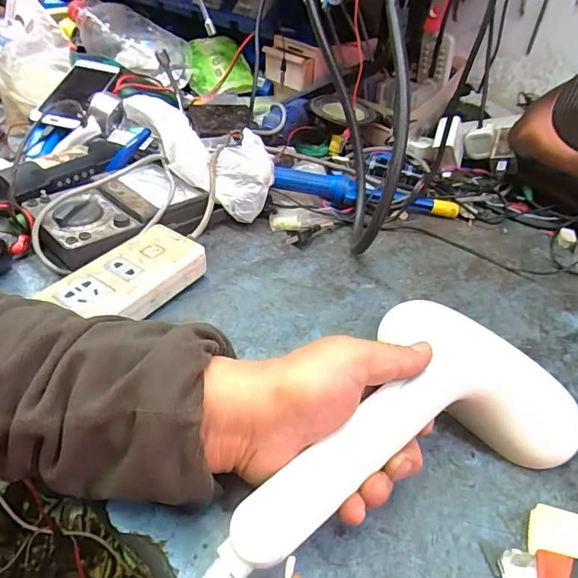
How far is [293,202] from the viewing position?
22.55 inches

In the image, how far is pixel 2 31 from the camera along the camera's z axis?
0.889 metres

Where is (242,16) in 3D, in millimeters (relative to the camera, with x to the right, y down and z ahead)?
(-85, -496, 820)

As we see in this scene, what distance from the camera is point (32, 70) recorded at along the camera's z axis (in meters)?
0.724

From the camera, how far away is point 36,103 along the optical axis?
694 millimetres

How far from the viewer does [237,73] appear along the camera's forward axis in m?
0.862

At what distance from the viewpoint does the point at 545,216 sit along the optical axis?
1.950ft

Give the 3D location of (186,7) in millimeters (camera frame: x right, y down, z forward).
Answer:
(-207, -567, 908)

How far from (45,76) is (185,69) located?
25.4cm

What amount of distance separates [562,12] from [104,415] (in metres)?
0.803

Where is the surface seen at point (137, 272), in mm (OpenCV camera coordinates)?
(-136, -14, 405)

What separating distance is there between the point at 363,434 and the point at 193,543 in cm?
11.8

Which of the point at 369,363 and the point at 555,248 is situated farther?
the point at 555,248

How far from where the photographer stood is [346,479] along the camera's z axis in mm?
256

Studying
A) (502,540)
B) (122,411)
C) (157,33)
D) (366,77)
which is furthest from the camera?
(157,33)

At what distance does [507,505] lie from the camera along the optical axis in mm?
296

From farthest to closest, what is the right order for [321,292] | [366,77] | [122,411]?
[366,77]
[321,292]
[122,411]

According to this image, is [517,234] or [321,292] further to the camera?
[517,234]

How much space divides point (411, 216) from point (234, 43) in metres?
0.573

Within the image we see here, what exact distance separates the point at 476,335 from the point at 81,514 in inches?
38.17

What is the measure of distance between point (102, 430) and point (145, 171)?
1.235 ft

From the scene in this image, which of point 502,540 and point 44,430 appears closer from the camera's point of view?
point 44,430

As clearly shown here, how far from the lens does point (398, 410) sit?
280 mm
